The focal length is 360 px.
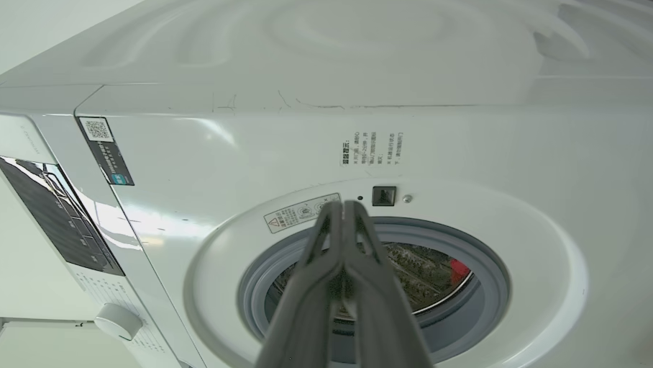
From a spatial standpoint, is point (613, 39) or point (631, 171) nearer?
point (631, 171)

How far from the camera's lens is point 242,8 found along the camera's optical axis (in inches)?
21.46

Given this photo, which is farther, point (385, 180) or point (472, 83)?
point (385, 180)

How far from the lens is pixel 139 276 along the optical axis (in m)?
0.400

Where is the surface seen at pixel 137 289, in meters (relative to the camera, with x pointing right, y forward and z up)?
(-0.220, 0.417, -0.123)

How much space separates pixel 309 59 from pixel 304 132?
0.362 ft

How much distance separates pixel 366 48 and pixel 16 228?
1411mm

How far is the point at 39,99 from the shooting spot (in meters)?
0.295

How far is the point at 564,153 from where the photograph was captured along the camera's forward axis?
0.914 ft

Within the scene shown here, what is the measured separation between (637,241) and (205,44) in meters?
0.500

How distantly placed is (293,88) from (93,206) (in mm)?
220

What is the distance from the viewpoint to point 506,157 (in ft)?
0.924

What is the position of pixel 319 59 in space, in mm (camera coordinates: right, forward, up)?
(-7, 349, 122)

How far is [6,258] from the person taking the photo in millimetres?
1292

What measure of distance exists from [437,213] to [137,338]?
0.449 meters

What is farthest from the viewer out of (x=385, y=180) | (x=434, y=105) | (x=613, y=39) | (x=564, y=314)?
(x=564, y=314)

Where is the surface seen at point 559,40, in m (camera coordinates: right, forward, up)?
(0.261, 0.387, 0.161)

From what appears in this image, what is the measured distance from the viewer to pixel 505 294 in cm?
42.2

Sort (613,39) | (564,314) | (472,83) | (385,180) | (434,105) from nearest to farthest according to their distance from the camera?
(434,105) < (472,83) < (385,180) < (613,39) < (564,314)

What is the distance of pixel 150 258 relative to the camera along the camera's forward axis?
37.9 centimetres

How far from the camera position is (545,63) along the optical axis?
32.5 cm

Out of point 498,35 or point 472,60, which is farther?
point 498,35

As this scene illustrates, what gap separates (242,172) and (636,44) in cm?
44.5
